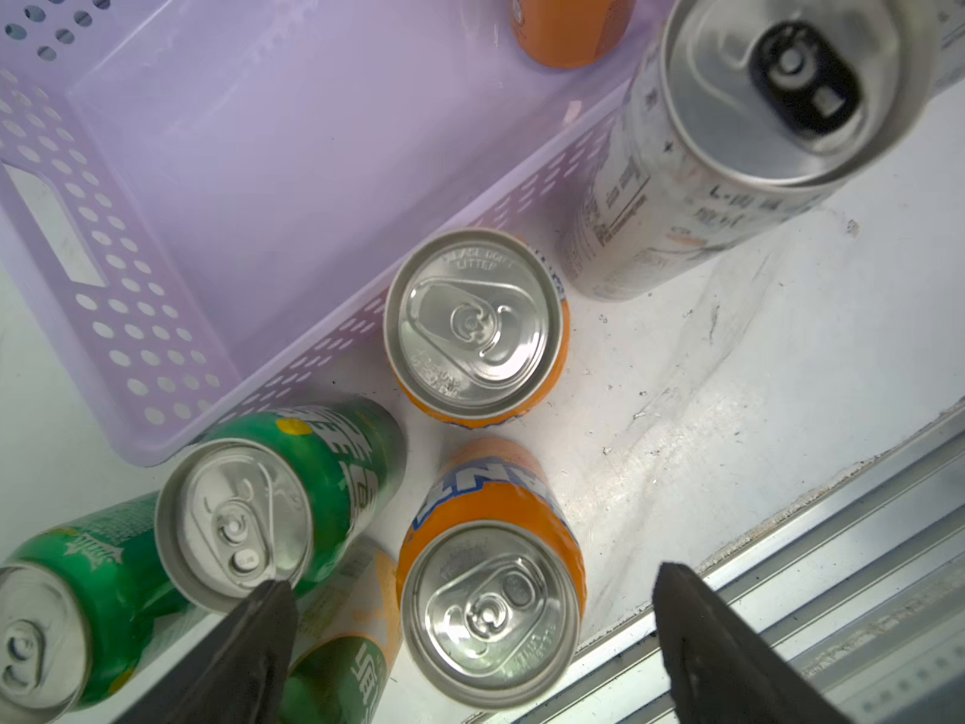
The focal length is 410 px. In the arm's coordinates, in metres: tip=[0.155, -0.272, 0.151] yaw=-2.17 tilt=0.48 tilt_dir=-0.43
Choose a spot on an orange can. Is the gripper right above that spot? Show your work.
Orange can: at (564, 31)
Spot straight below the gripper: (452, 544)
Offset right in the picture ≈ 0.049 m
Offset up in the picture ≈ 0.201 m
Picture right, in the arm's axes = (cos(yaw), sin(yaw)) = (cos(-2.17), sin(-2.17)) = (-0.564, -0.826)
Picture up, in the arm's axes = (-sin(yaw), cos(yaw)) = (0.826, -0.564)
Move = offset right × picture right + offset up × picture up = 0.049 × (-0.564, -0.826) + 0.201 × (0.826, -0.564) = (0.138, -0.154) m
Target = tip + move = (0.155, -0.272) + (0.138, -0.154) = (0.293, -0.426) m
Distance to move = √(0.138² + (-0.154)²) = 0.207 m
Lined up (within 0.02 m)? 0.207 ≥ 0.02, so no
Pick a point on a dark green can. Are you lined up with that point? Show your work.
Dark green can: at (291, 476)
Spot straight below the gripper: (452, 544)
Offset right in the picture ≈ -0.052 m
Offset up in the picture ≈ 0.017 m
Picture right, in the arm's axes = (cos(yaw), sin(yaw)) = (cos(-2.17), sin(-2.17)) = (-0.564, -0.826)
Picture up, in the arm's axes = (-sin(yaw), cos(yaw)) = (0.826, -0.564)
Move = offset right × picture right + offset up × picture up = -0.052 × (-0.564, -0.826) + 0.017 × (0.826, -0.564) = (0.043, 0.033) m
Target = tip + move = (0.155, -0.272) + (0.043, 0.033) = (0.198, -0.239) m
Distance to move = √(0.043² + 0.033²) = 0.054 m
Lined up (within 0.02 m)? 0.054 ≥ 0.02, so no
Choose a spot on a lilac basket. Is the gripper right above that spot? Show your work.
Lilac basket: at (251, 146)
Spot straight below the gripper: (452, 544)
Offset right in the picture ≈ -0.126 m
Offset up in the picture ≈ 0.171 m
Picture right, in the arm's axes = (cos(yaw), sin(yaw)) = (cos(-2.17), sin(-2.17)) = (-0.564, -0.826)
Picture up, in the arm's axes = (-sin(yaw), cos(yaw)) = (0.826, -0.564)
Move = offset right × picture right + offset up × picture up = -0.126 × (-0.564, -0.826) + 0.171 × (0.826, -0.564) = (0.212, 0.008) m
Target = tip + move = (0.155, -0.272) + (0.212, 0.008) = (0.367, -0.264) m
Distance to move = √(0.212² + 0.008²) = 0.212 m
Lined up (within 0.02 m)? 0.212 ≥ 0.02, so no
